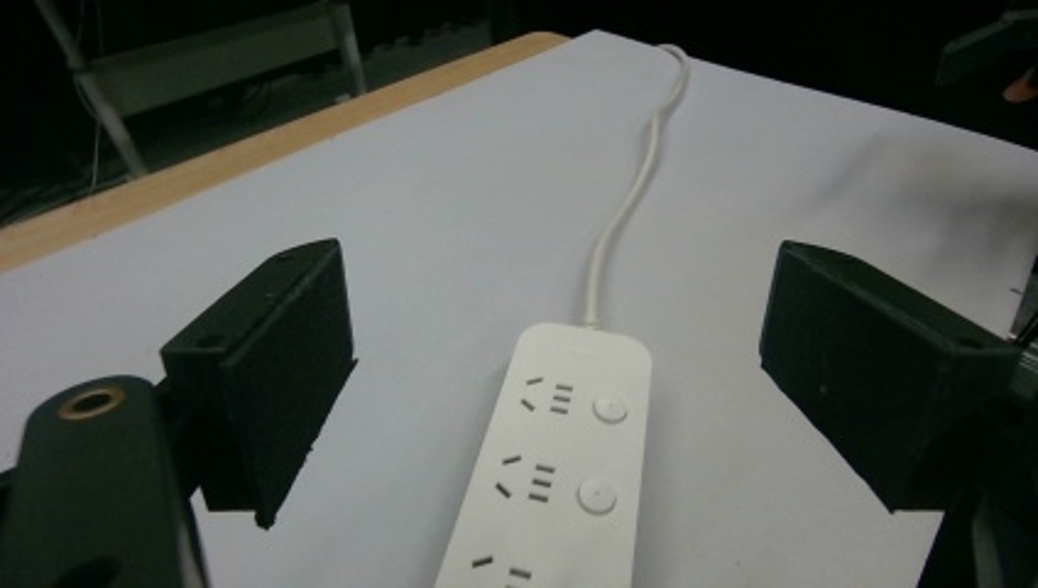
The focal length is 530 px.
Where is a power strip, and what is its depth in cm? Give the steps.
Pixel: (547, 527)
Endpoints: (481, 454), (639, 469)
Apparent size = √((639 − 481)² + (469 − 454)²) = 159 px
Physical size ≈ 6.7 cm
Distance from the camera = focal length × physical size / apparent size = 530 × 6.7 / 159 = 22.3 cm
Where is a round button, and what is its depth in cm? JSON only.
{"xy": [596, 496], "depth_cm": 21.3}
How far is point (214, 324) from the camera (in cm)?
7.3
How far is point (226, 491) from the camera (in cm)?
7.2
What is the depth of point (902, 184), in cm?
42.8
